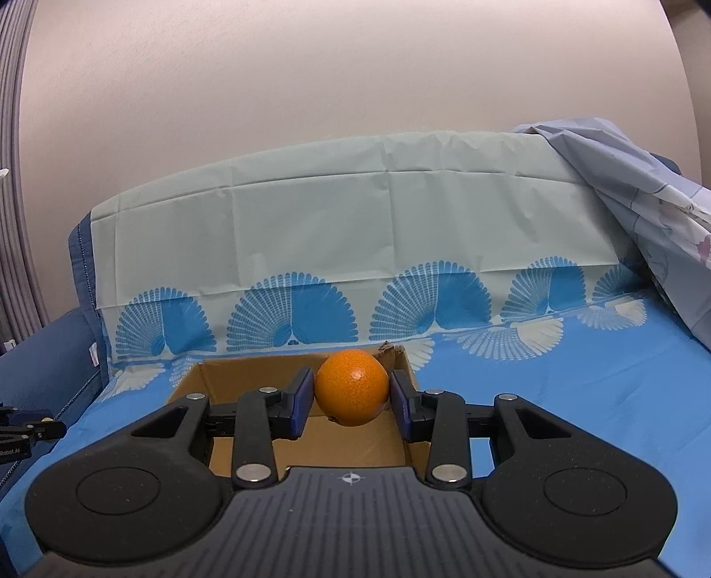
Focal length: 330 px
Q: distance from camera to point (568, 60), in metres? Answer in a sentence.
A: From the viewpoint of this photo, point (568, 60) is 0.704 m away.
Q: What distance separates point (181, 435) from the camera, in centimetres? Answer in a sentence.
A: The camera sees point (181, 435) at a depth of 6.7 cm.
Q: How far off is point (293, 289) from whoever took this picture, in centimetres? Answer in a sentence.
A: The distance from the camera to point (293, 289) is 65.6 cm.
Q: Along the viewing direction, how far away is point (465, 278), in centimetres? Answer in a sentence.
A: Seen from the camera, point (465, 278) lies at a depth of 66.4 cm.
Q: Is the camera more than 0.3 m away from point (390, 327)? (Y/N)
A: Y
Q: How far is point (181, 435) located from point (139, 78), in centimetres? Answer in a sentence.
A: As the crow flies, point (181, 435) to point (139, 78) is 105.7 cm.
